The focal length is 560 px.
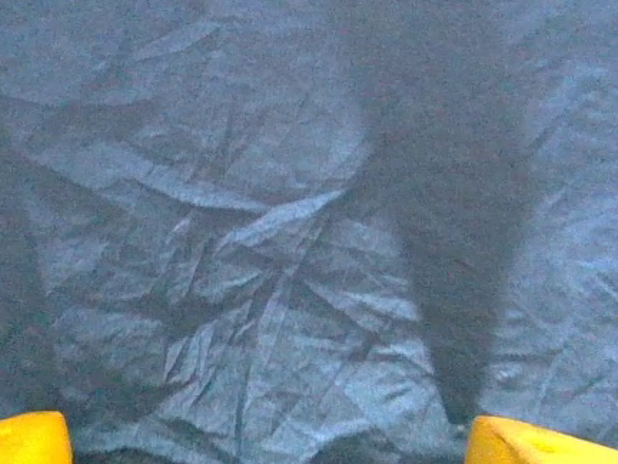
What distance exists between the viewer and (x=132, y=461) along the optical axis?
0.295ft

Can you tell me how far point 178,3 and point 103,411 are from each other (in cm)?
7.0

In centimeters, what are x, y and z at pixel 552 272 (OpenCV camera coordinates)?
(4.0, 0.7, 9.5)

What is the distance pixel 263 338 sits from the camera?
9.3 cm

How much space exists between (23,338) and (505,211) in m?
0.082

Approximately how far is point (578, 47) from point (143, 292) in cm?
8.4

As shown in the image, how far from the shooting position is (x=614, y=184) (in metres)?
0.098

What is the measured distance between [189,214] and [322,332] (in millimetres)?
30

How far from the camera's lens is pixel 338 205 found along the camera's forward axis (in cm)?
9.5

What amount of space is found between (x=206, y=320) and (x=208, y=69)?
1.67 inches

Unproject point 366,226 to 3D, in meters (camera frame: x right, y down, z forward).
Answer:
(0.009, -0.001, 0.094)

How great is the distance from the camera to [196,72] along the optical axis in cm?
9.5

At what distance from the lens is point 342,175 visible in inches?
3.75

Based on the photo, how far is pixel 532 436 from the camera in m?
0.084

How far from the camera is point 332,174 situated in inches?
3.76

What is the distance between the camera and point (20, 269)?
3.52 inches

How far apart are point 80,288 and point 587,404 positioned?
0.085m

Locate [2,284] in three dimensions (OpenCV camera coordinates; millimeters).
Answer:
(-51, 9, 89)
